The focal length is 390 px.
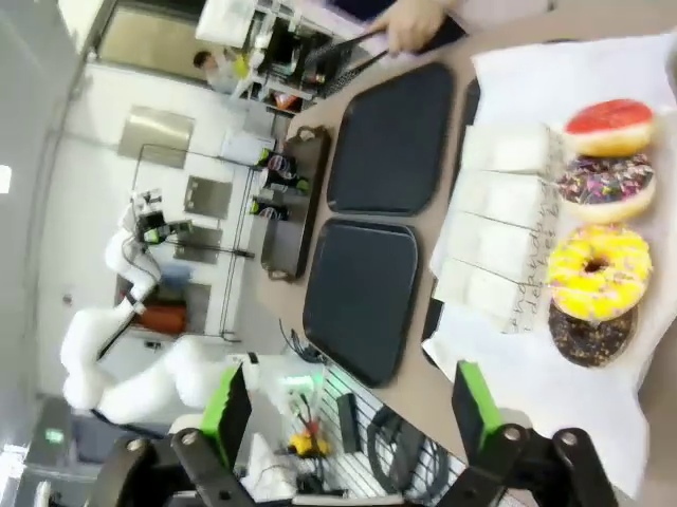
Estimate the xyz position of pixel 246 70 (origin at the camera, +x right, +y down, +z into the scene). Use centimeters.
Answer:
(-70.3, -160.3, 283.8)

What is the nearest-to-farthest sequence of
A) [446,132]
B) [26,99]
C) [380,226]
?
1. [446,132]
2. [380,226]
3. [26,99]

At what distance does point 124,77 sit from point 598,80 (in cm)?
468.2

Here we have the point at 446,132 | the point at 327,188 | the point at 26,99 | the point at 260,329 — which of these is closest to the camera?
the point at 446,132

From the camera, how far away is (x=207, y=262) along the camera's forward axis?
460.0cm

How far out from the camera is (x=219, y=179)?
4415 mm

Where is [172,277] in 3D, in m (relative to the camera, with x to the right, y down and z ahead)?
(-1.946, 0.143, 4.433)

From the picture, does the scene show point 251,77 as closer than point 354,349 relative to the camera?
No

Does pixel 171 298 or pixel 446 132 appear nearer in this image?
pixel 446 132

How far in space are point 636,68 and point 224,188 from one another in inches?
181.39

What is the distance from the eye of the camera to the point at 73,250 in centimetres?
369.7

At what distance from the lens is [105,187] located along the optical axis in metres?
3.760

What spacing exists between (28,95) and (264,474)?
3449mm

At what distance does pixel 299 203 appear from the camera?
35.09 inches

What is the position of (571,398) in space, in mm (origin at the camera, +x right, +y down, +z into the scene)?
(215, 120, 287)

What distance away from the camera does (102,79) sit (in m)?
3.476

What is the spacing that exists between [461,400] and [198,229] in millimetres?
4657

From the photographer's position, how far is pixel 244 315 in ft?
15.744

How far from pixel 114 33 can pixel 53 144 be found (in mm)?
1506

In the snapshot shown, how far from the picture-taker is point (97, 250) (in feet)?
12.590

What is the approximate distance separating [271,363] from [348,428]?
0.301 metres

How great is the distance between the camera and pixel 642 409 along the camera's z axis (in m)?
0.232

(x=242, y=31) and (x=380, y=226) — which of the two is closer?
(x=380, y=226)
